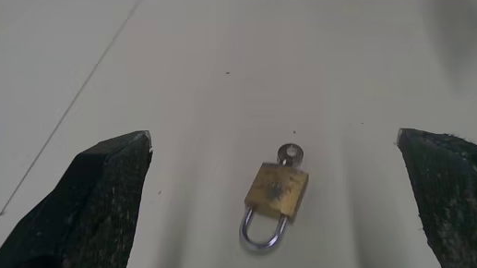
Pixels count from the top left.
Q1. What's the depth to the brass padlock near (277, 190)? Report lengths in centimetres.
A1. 16.7 cm

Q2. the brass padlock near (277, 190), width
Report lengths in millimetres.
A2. 24 mm

